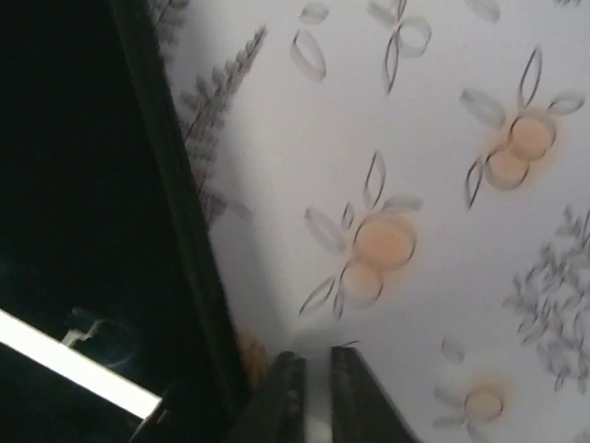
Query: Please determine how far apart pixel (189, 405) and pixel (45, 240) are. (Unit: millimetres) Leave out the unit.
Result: 47
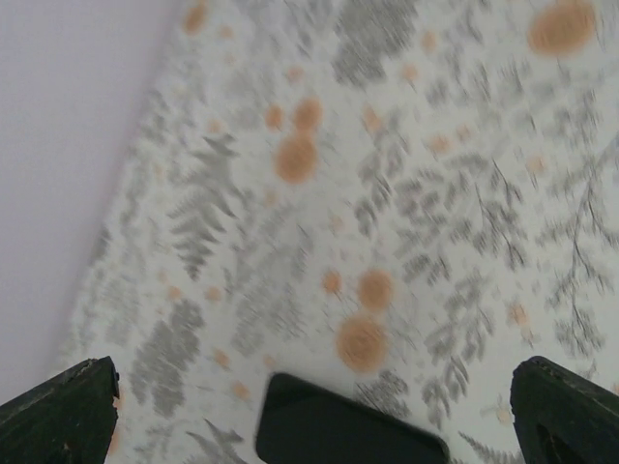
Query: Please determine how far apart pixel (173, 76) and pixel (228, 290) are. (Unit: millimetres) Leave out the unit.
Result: 285
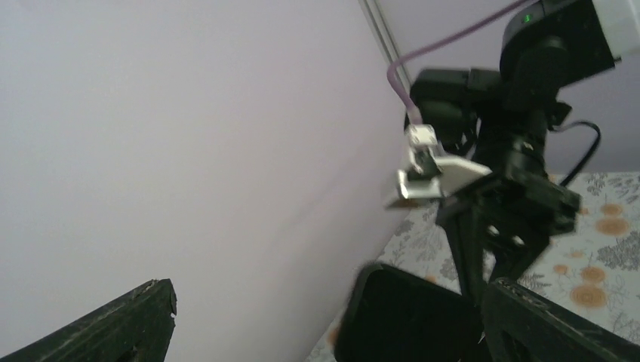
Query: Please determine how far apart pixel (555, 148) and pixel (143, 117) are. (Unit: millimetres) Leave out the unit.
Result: 797
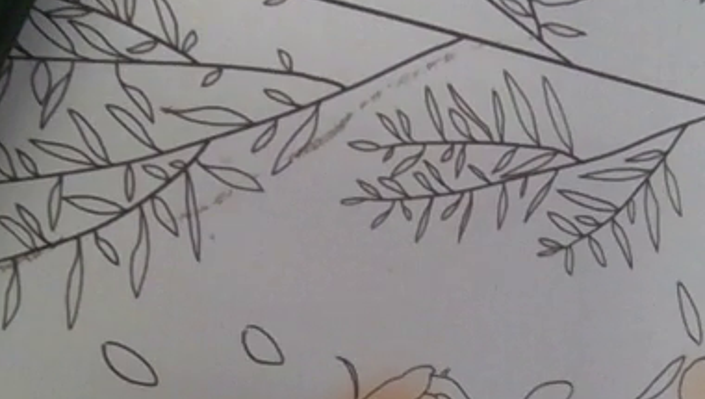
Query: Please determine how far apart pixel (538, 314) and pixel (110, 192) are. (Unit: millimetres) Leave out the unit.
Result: 55
